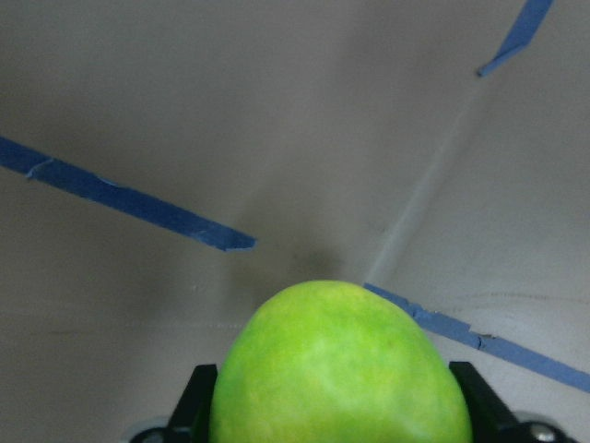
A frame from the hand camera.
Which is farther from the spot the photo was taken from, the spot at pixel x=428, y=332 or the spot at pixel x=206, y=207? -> spot at pixel x=428, y=332
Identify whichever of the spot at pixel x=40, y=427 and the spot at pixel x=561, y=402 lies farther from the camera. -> spot at pixel x=561, y=402
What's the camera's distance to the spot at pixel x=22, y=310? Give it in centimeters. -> 16.6
